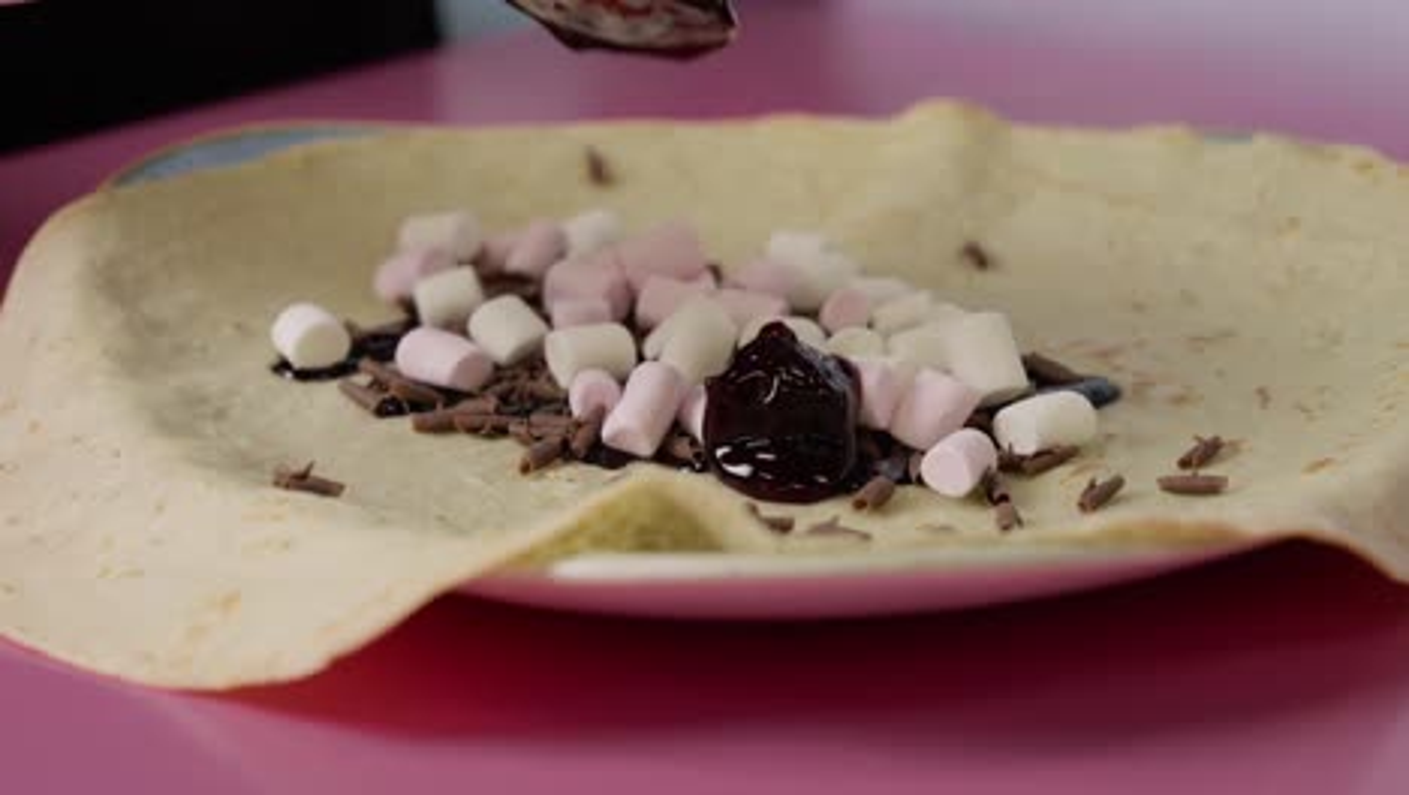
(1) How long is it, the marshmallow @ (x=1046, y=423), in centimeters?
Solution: 1.5 cm
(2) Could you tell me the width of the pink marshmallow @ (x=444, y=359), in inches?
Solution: 0.3 in
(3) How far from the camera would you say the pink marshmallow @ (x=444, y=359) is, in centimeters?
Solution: 56.9 cm
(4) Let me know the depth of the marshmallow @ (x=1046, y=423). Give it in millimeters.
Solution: 523 mm
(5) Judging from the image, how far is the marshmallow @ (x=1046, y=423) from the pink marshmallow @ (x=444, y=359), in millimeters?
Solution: 102 mm
